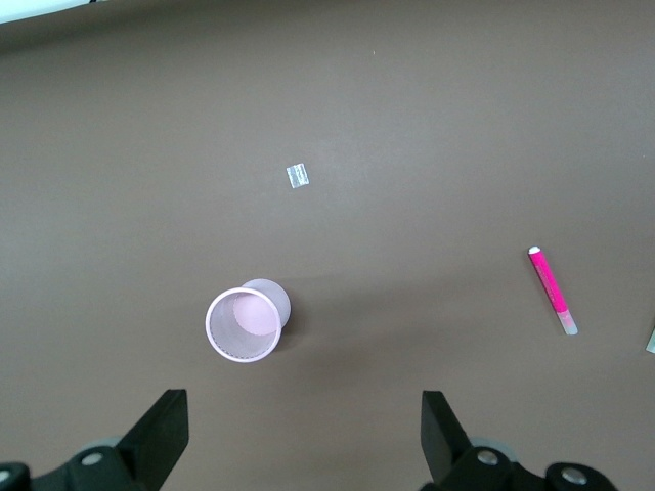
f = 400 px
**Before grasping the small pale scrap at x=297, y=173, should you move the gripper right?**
No

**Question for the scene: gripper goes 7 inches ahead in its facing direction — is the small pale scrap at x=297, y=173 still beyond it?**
Yes

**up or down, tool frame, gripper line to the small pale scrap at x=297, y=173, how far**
Up: 5.2 inches

